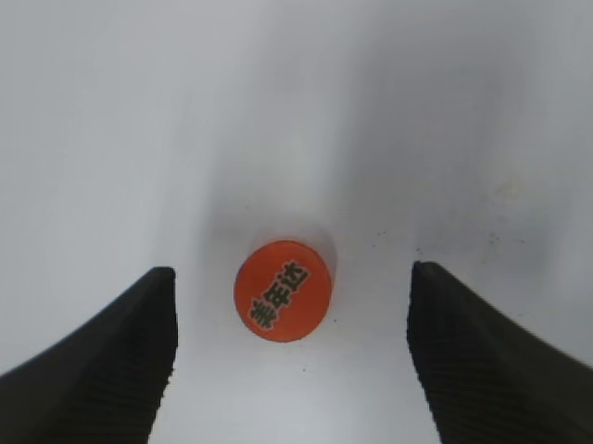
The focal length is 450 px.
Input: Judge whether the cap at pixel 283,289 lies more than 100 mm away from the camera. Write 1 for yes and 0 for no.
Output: 1
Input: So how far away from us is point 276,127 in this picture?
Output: 146 mm
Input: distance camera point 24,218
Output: 161 mm
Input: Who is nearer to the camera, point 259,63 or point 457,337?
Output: point 457,337
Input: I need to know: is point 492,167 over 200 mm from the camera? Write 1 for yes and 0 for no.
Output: 0
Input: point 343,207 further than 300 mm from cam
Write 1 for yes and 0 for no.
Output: 0
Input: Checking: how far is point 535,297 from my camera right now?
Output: 137 mm
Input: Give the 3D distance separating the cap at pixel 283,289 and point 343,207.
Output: 32 mm
